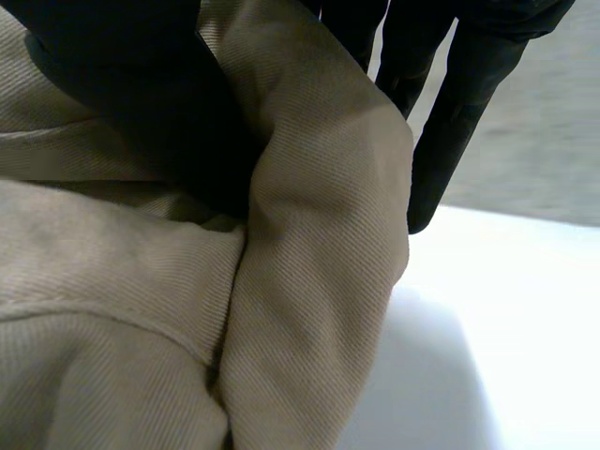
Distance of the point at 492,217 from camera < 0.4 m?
No.

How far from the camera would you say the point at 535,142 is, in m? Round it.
About 0.48 m.

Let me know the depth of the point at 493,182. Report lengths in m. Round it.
About 0.51 m.

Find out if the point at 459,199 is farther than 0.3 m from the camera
Yes.

